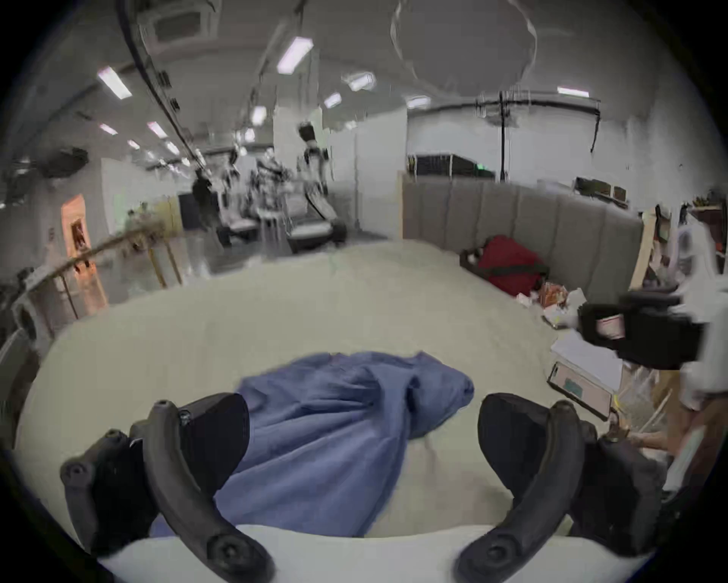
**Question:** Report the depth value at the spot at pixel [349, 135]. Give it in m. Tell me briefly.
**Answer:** Approximately 2.86 metres.

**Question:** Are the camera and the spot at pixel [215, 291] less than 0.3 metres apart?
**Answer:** No.

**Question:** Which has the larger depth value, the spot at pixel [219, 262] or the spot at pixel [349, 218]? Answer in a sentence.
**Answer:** It would be the spot at pixel [349, 218].

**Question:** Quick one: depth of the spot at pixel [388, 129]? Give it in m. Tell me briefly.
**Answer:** Maybe 2.29 metres.

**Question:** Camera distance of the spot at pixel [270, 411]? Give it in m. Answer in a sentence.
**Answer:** The depth is 0.26 metres.

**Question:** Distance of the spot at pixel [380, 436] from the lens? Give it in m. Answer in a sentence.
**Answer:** That's 0.23 metres.

